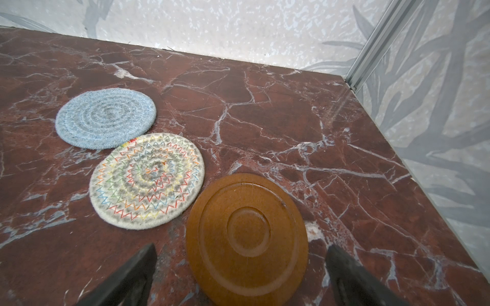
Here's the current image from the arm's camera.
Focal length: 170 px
<question>Work out how much the end effector should move sideways and vertically to point at the grey-blue coaster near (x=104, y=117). Round it.</question>
<answer>Left by 16 cm, then up by 3 cm.</answer>
<question>Along the approach direction, how far is the grey-blue coaster past the fingertips? Round it.</question>
<answer>15 cm.</answer>
